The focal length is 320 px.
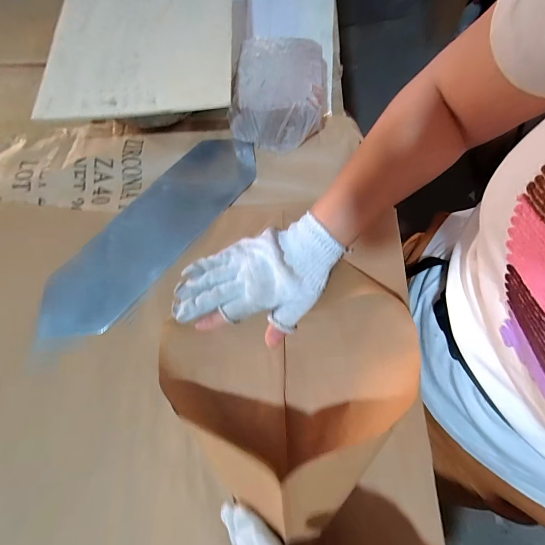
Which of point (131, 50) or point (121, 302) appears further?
point (131, 50)

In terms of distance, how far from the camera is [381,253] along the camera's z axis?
0.361 meters

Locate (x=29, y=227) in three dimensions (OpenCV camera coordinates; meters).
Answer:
(-0.301, -0.056, 0.390)

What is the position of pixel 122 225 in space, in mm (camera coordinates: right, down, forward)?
(-185, -58, 391)

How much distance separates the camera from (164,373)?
1.034ft

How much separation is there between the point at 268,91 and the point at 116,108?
0.187 m

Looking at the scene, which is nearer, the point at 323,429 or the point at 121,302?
the point at 323,429

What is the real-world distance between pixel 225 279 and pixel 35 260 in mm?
254

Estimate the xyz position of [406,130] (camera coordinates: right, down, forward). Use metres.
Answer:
(0.128, -0.137, 0.303)

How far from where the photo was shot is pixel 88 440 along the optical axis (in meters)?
0.376

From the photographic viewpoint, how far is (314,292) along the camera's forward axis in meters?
0.328

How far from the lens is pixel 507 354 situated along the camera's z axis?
8.70 inches

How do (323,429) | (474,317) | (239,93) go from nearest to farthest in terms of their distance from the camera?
1. (474,317)
2. (323,429)
3. (239,93)

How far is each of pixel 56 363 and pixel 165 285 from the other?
6.55 inches

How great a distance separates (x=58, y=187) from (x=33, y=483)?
14.21 inches

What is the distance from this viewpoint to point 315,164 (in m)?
0.431

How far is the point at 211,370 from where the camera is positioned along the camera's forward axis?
32.5 centimetres

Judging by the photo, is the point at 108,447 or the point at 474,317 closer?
the point at 474,317

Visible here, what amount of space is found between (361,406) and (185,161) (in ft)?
1.211

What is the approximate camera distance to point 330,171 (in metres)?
0.425

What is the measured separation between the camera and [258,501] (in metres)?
0.253

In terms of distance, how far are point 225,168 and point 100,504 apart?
1.354ft

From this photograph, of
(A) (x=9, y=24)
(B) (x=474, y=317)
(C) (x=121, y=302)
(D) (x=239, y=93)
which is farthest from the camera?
(A) (x=9, y=24)
